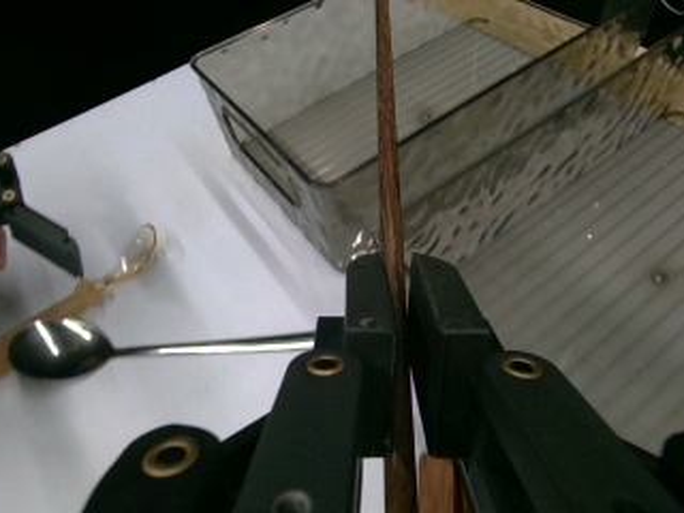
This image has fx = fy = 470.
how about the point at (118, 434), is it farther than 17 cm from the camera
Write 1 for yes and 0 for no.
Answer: 1
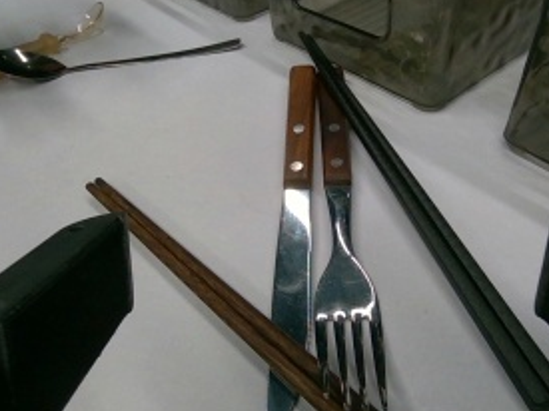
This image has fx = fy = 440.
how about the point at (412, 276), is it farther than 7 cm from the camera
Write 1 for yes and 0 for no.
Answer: 1
